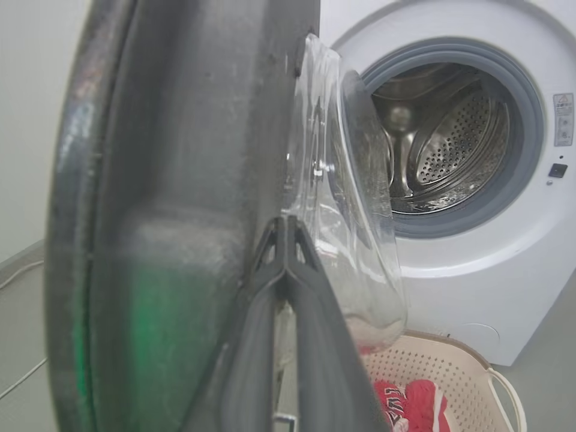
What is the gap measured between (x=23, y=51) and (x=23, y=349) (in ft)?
2.416

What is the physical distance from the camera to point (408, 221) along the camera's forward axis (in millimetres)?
582

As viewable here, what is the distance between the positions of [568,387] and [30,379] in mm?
1203

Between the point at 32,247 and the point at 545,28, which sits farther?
the point at 32,247

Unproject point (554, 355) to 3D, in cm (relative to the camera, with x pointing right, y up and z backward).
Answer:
(68.5, -36.0, -72.3)

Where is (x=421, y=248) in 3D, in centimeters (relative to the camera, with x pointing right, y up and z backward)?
(26.6, -6.4, -58.4)

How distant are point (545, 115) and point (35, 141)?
1175 millimetres

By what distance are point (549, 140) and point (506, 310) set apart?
13.65 inches

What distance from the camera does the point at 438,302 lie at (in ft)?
2.018

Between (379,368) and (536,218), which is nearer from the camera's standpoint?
(536,218)

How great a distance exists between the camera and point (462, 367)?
560mm

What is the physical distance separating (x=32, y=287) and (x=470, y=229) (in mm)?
1146

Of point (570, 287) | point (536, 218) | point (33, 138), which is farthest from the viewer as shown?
point (570, 287)

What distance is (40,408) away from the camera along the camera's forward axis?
1.842 ft

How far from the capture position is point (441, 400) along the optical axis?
0.537 m

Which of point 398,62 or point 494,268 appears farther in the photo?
point 494,268

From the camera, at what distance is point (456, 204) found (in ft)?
1.848

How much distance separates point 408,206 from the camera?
23.84 inches

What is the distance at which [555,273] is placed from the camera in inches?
20.75

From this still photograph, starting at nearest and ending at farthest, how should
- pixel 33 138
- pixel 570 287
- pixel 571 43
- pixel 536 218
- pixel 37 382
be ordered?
pixel 571 43 < pixel 536 218 < pixel 37 382 < pixel 33 138 < pixel 570 287

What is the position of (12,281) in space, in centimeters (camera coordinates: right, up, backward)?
(-82.8, -19.7, -86.1)

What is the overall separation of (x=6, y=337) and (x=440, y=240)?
102.1 centimetres

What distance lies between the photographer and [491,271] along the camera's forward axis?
0.554m
